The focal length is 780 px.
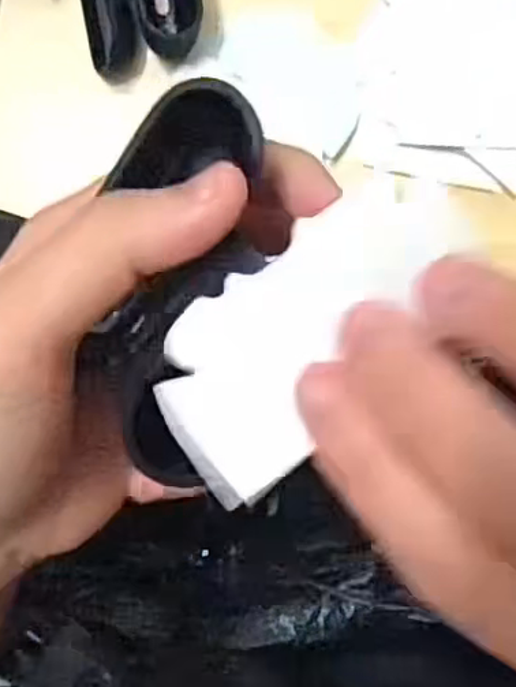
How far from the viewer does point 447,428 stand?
125 millimetres

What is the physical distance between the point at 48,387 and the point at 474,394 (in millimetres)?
77

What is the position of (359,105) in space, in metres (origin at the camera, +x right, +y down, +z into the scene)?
(0.047, -0.111, 0.366)

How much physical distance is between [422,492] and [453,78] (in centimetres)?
28.8

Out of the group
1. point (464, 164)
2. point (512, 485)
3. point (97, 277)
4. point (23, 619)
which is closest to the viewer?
point (512, 485)

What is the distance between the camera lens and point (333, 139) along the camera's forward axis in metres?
0.362

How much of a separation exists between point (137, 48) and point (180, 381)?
26.4 centimetres

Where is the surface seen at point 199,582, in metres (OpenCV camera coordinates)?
(-0.020, 0.081, 0.264)

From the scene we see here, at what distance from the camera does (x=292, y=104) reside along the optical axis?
0.363m

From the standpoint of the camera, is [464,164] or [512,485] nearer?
[512,485]

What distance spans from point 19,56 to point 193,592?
26.5cm

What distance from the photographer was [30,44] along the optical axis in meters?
0.372

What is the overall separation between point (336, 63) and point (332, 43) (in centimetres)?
1.1

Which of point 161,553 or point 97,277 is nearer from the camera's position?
point 97,277

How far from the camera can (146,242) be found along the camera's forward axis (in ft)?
0.456

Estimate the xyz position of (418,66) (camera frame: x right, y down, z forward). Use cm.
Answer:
(7.5, -12.9, 36.9)

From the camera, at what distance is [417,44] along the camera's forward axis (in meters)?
0.370

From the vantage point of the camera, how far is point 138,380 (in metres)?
0.148

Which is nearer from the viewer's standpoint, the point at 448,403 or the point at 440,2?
the point at 448,403

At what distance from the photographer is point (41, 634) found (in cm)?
24.3

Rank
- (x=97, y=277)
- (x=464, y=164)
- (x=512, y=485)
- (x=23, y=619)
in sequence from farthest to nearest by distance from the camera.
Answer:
(x=464, y=164), (x=23, y=619), (x=97, y=277), (x=512, y=485)

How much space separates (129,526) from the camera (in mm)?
262

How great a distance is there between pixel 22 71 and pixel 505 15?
0.752 ft
